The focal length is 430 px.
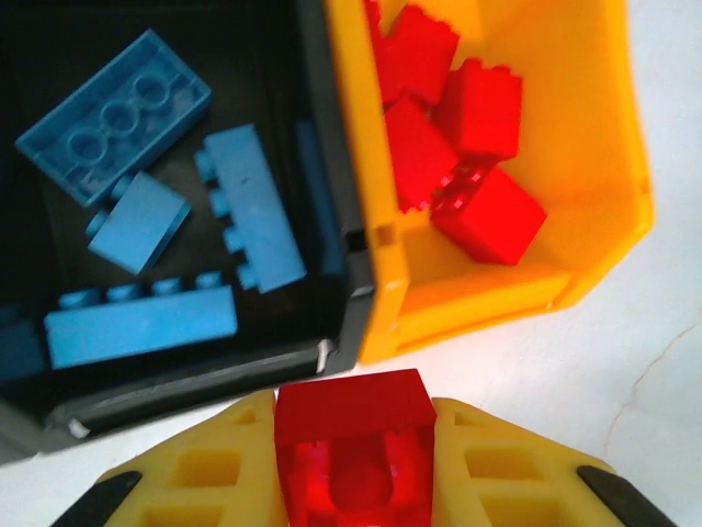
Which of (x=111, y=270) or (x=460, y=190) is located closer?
(x=111, y=270)

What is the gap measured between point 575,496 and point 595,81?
173 millimetres

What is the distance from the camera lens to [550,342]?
25.5 centimetres

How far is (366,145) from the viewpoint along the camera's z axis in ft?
0.440

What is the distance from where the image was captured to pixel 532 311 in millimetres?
209

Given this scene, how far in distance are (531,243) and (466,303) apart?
0.193ft

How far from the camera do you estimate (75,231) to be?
17.7 cm

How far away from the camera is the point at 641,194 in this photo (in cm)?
17.0

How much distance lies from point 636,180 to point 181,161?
190 millimetres

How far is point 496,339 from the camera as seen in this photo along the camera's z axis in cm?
24.4

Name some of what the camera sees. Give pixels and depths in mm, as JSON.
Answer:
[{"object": "blue bricks", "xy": [115, 115], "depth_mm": 165}, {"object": "red brick", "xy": [351, 412], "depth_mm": 79}, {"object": "red bricks", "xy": [472, 122], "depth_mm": 195}, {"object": "yellow bin", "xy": [483, 302], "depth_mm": 190}]

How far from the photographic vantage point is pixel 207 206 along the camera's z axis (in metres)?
0.193

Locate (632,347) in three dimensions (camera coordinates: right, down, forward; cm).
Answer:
(18.0, 5.4, 27.3)

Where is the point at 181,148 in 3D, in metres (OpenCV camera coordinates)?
(-0.075, -0.050, 0.189)

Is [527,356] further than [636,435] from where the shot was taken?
No

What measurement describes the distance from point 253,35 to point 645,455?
0.340 meters

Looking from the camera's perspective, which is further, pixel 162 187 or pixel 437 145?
pixel 437 145

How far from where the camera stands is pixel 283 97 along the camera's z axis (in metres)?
0.168
